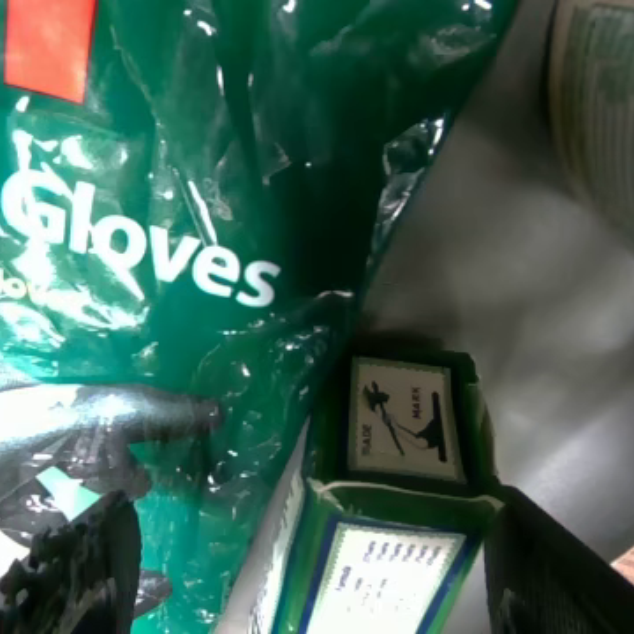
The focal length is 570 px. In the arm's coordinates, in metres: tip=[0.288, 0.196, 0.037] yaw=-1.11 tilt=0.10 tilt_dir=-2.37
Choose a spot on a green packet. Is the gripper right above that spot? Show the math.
Green packet: pixel (393, 504)
Where the gripper would land: (309, 520)
Gap right in the picture ≈ 0.011 m
Gap up in the picture ≈ 0.016 m
Picture right, in the arm's axes = (cos(yaw), sin(yaw)) = (cos(-1.11), sin(-1.11)) = (0.445, -0.896)
Picture up, in the arm's axes = (-sin(yaw), cos(yaw)) = (0.896, 0.445)
Move = gap right × picture right + gap up × picture up = 0.011 × (0.445, -0.896) + 0.016 × (0.896, 0.445) = (0.019, -0.003) m
Goal = tip + move = (0.288, 0.196) + (0.019, -0.003) = (0.307, 0.193) m
Distance to move = √(0.019² + (-0.003)²) = 0.019 m
Lined up (within 0.02 m)? 0.019 < 0.02, so yes
